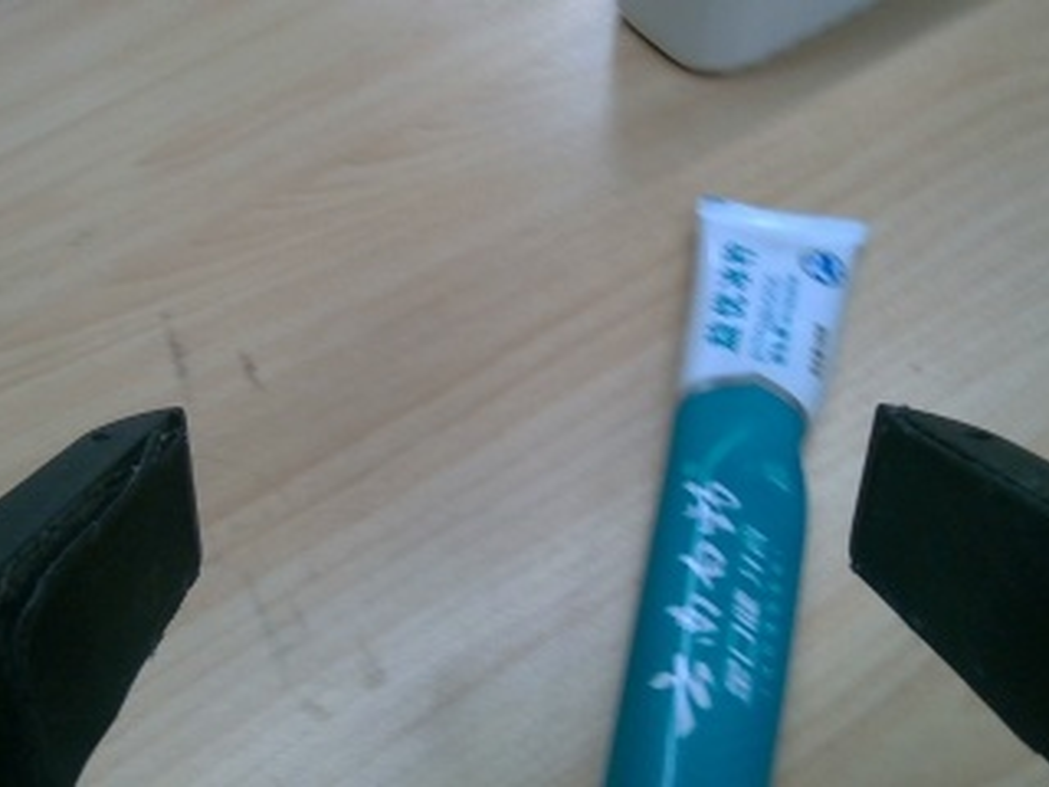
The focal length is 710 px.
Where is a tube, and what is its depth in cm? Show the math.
Location: (716, 575)
Opposite edges: (661, 491), (803, 514)
Apparent span = √((803 − 661)² + (514 − 491)²) = 144 px
True span ≈ 3.2 cm
Depth = focal length × true span ÷ apparent span = 710 × 3.2 ÷ 144 = 15.8 cm
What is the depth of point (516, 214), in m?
0.239
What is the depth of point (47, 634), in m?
0.062
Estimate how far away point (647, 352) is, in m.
0.207
